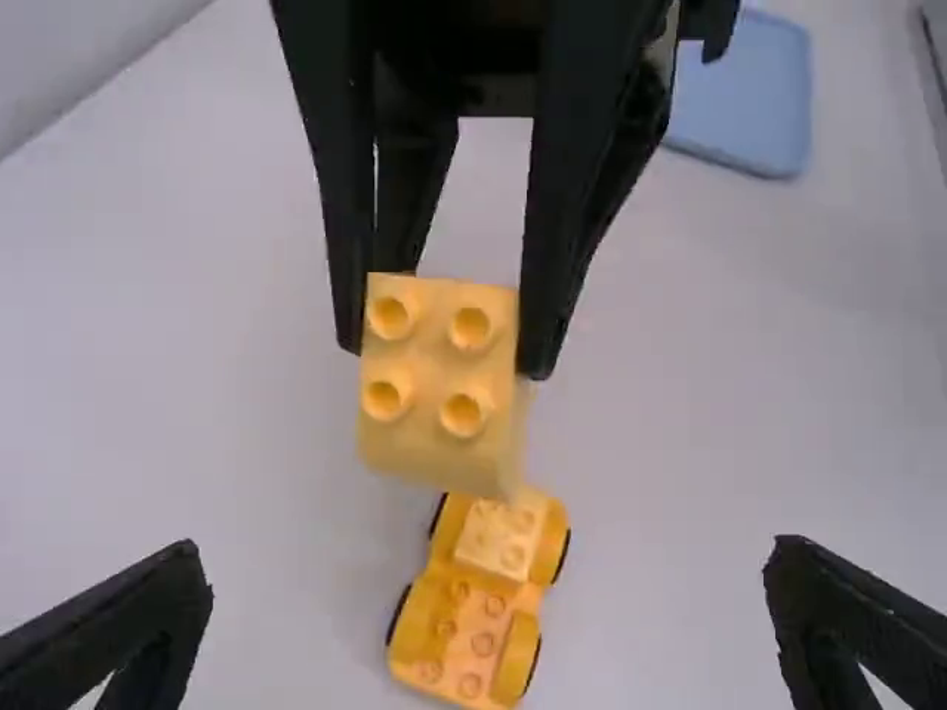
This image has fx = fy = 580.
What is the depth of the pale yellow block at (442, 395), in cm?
11.8
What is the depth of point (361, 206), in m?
0.112
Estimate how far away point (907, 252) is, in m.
0.437
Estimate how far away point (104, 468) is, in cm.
27.8
